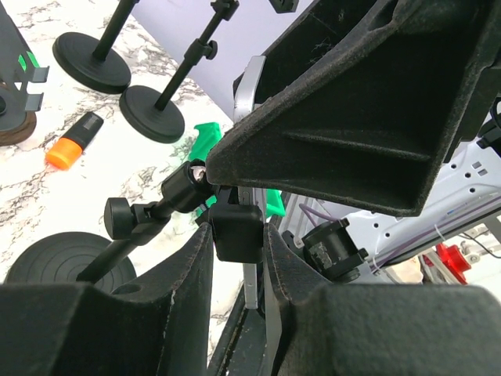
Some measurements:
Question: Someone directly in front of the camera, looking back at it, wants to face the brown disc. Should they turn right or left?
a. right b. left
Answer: a

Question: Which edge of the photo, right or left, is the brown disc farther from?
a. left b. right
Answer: b

